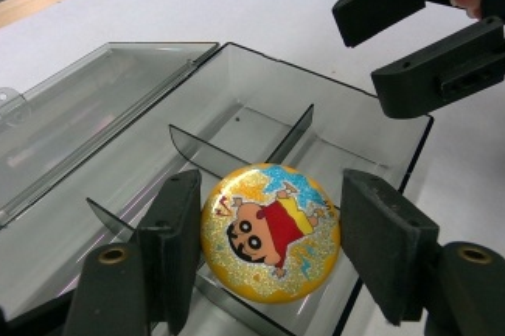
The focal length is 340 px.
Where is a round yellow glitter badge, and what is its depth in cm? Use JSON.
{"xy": [269, 226], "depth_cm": 8.9}
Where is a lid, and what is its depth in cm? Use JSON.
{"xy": [2, 162], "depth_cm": 20.4}
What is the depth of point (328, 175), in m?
0.197
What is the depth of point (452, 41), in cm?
11.5
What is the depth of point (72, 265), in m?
0.162
